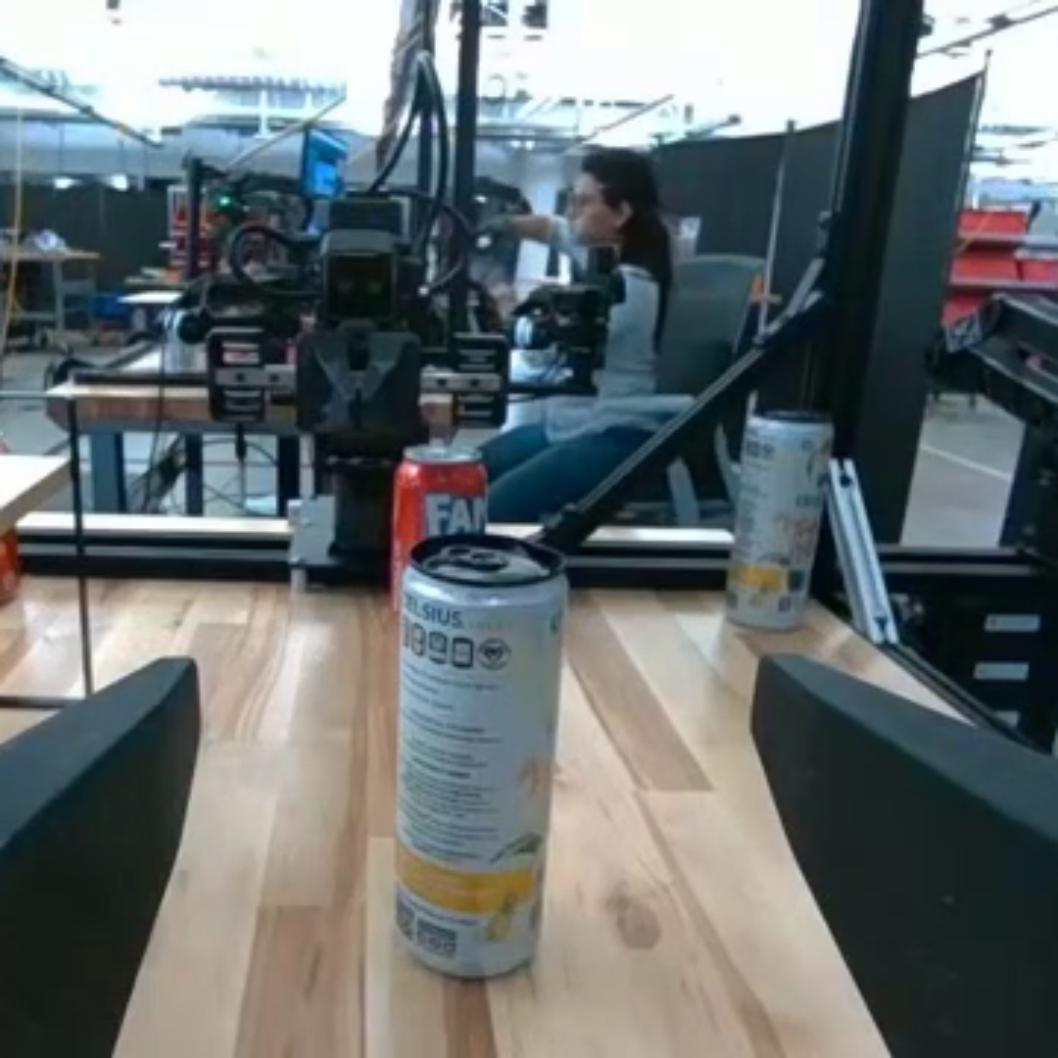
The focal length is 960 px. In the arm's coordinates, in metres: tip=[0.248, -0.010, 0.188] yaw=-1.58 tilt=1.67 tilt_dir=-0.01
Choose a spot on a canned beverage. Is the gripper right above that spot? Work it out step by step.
Canned beverage: pixel (483, 589)
Where the gripper would land: below the image
Error right in the image ~ 0.018 m
Error up in the image ~ 0.198 m
Image right, in the arm's axes = (cos(yaw), sin(yaw)) = (cos(-1.58), sin(-1.58)) = (-0.009, -1.000)
Image up, in the arm's axes = (-sin(yaw), cos(yaw)) = (1.000, -0.009)
Move = error right * image right + error up * image up = 0.018 * (-0.009, -1.000) + 0.198 * (1.000, -0.009) = (0.198, -0.020) m
Goal = tip + move = (0.248, -0.010) + (0.198, -0.020) = (0.446, -0.030) m
Distance to move = sqrt(0.198**2 + (-0.020)**2) = 0.199 m
Lined up (within 0.02 m)? 0.199 >= 0.02, so no
